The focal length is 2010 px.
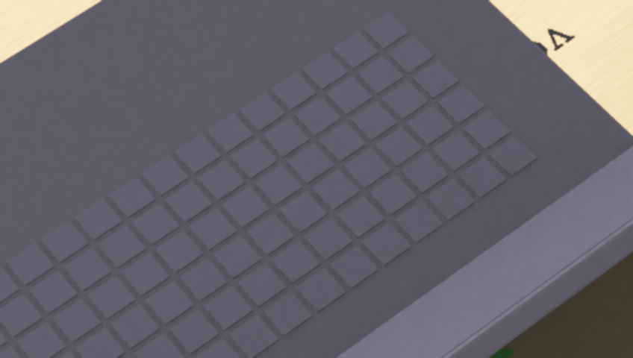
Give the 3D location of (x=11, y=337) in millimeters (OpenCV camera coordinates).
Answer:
(-137, 71, 902)

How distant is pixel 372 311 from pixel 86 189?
14.9 centimetres

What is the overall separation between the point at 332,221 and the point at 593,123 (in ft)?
0.44

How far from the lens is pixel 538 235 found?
0.84 m

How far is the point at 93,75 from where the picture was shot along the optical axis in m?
0.98

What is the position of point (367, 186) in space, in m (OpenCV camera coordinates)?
(0.024, 0.004, 0.936)

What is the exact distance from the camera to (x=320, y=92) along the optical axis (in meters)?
0.97

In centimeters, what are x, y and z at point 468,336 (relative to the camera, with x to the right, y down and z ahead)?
(5.2, 5.4, 69.0)

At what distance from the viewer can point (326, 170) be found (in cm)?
94.1

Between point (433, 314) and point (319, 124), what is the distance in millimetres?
171

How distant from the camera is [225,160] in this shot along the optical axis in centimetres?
94.6

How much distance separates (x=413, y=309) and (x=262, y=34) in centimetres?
18.4

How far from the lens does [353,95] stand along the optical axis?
963 mm

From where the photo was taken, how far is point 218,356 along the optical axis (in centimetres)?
89.1

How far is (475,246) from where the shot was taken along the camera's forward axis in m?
0.92

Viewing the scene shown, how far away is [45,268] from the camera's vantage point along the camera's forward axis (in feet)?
3.02

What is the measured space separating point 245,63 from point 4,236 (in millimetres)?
145

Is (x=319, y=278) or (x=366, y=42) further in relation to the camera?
(x=366, y=42)

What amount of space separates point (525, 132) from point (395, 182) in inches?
2.67

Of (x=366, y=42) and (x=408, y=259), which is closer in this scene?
(x=408, y=259)
